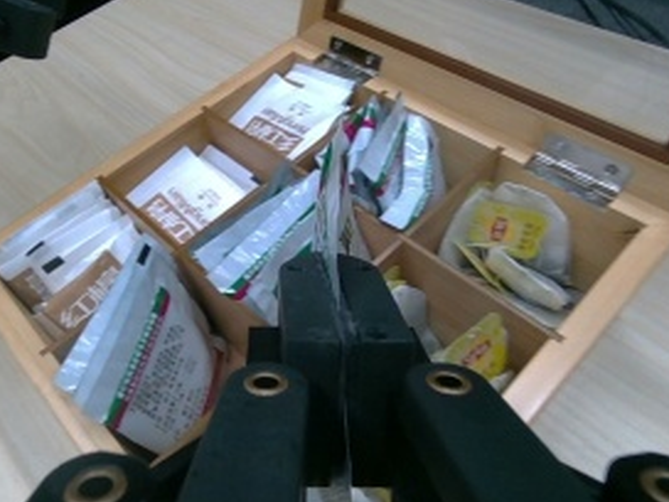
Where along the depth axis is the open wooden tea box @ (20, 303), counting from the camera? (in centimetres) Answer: 23.7 centimetres or so.
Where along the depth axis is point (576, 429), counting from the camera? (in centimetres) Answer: 25.4 centimetres or so.
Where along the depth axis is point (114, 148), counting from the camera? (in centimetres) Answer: 38.8 centimetres or so.
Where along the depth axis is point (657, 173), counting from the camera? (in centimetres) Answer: 23.3 centimetres or so.
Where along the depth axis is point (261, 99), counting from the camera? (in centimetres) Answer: 30.9 centimetres or so.
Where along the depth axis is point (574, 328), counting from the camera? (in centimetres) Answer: 20.2 centimetres or so.
